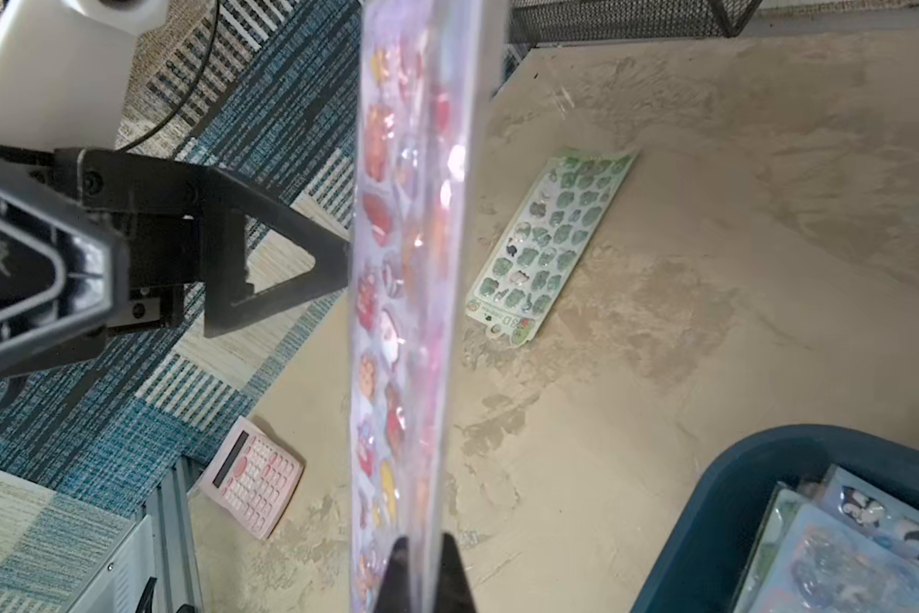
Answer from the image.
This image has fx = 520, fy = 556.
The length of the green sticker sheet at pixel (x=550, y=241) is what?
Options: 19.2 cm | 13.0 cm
19.2 cm
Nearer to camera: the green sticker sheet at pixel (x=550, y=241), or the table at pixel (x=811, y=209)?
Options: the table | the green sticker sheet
the table
